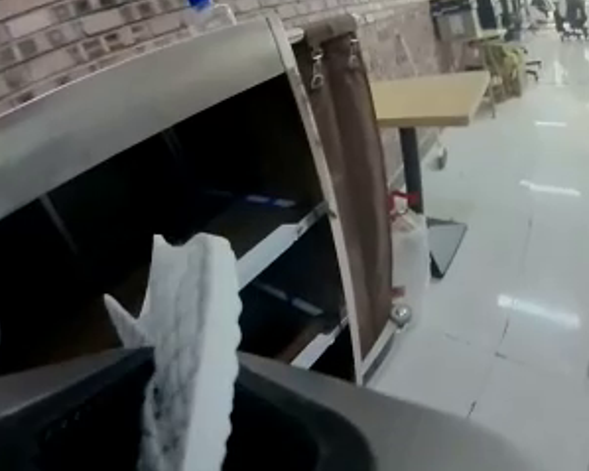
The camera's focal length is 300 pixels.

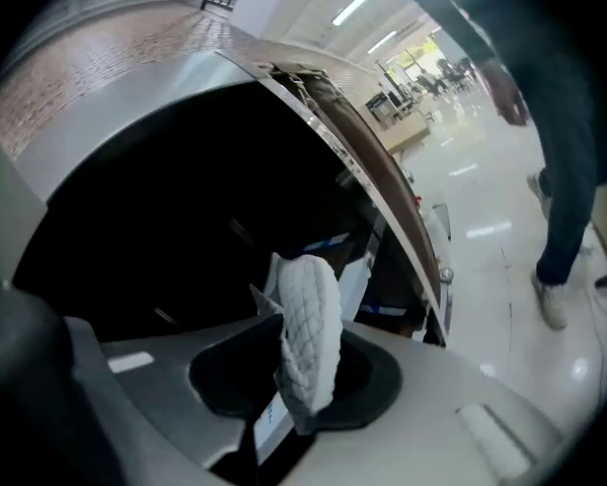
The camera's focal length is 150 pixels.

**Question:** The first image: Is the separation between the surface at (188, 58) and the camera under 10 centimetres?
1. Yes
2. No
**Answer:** 2. No

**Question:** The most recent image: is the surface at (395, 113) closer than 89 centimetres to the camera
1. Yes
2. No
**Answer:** 2. No

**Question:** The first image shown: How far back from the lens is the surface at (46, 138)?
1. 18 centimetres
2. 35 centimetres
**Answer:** 1. 18 centimetres

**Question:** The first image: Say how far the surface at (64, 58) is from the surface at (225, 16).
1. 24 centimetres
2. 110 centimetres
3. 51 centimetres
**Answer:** 3. 51 centimetres

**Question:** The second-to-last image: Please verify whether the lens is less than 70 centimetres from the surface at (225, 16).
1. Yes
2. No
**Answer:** 1. Yes

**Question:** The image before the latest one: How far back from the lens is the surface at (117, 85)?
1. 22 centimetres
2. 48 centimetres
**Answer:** 1. 22 centimetres

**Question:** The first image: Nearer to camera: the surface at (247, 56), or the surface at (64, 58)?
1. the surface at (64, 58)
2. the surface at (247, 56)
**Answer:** 2. the surface at (247, 56)

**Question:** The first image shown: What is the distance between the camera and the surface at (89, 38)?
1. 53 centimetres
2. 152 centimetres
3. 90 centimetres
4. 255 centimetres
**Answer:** 1. 53 centimetres

